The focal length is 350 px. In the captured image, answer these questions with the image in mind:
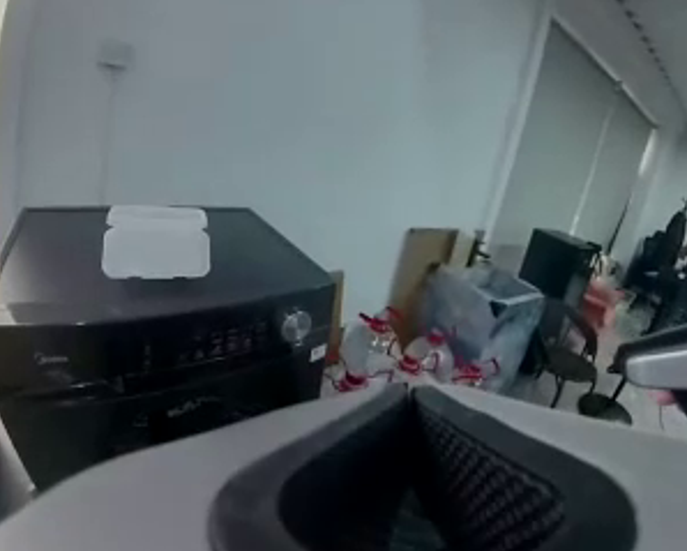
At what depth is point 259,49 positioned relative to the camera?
3.412ft

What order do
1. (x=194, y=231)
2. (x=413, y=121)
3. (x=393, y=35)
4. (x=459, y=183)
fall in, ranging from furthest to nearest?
(x=459, y=183)
(x=413, y=121)
(x=393, y=35)
(x=194, y=231)

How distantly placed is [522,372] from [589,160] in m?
2.141

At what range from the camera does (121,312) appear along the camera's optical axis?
0.474 meters

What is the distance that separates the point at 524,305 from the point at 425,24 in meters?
1.454

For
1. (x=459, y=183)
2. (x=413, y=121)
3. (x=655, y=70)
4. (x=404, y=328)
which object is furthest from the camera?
(x=655, y=70)

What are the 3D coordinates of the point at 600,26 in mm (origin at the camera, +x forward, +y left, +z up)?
(1773, -1924, 1880)

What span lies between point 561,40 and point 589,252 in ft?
5.215

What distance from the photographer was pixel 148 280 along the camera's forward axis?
55.7cm

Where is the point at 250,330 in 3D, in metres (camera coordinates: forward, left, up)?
(0.598, 0.157, -0.094)

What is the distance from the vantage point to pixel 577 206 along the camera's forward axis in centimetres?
294.5

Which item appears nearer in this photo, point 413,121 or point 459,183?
point 413,121

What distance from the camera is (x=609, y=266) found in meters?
3.865

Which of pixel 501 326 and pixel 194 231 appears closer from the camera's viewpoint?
pixel 194 231

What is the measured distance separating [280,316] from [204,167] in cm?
78.6

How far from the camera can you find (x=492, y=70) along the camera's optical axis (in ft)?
4.996

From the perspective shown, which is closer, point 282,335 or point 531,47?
point 282,335

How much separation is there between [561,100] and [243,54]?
235.1 centimetres

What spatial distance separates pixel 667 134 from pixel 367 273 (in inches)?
203.71

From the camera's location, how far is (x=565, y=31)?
5.789 ft

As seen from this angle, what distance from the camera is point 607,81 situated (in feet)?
7.736

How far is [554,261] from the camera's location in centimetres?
213.4

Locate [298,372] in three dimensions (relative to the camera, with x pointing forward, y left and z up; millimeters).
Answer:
(721, 93, -197)
